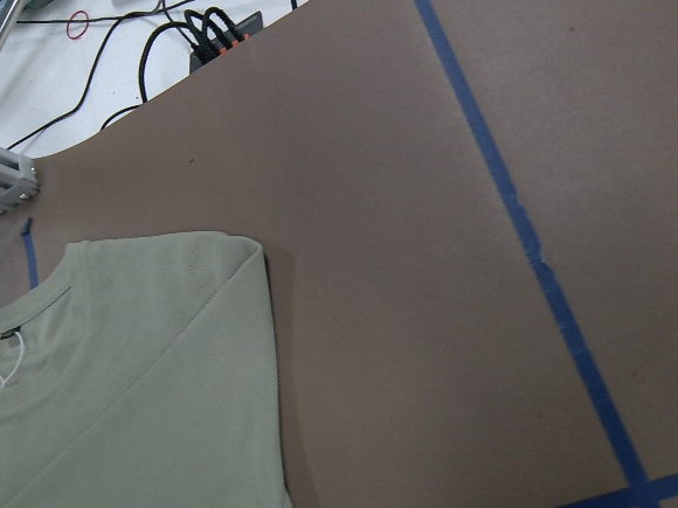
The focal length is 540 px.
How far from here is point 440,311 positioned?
1.115ft

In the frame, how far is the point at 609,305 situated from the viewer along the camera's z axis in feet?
0.996

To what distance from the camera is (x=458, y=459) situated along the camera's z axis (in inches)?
12.42

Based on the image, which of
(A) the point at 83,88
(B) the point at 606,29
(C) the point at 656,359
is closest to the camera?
(C) the point at 656,359

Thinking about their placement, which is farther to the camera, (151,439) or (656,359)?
(151,439)

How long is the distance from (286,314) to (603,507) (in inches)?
8.73

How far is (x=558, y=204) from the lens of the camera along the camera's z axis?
0.327m

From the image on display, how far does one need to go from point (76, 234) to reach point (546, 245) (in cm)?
39.0

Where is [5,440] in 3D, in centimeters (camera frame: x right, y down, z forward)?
(-28.4, 15.9, 45.6)

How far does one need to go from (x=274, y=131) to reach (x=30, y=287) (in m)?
0.268

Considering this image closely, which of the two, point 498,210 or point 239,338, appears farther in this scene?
point 239,338

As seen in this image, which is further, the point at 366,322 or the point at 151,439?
the point at 151,439

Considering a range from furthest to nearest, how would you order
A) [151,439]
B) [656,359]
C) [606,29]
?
[151,439] > [606,29] > [656,359]

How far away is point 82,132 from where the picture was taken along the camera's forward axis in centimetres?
66.3

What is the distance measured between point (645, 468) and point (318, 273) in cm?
22.4

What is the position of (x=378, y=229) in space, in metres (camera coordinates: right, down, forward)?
(0.027, -0.017, 0.370)

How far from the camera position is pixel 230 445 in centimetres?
37.0

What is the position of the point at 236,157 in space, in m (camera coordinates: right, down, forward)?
(-0.081, -0.077, 0.431)

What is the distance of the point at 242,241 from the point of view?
404mm

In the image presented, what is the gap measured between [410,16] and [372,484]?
0.324 metres

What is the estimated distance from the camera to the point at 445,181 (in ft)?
1.176

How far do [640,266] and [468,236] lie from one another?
9.8 cm

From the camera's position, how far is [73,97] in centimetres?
68.6
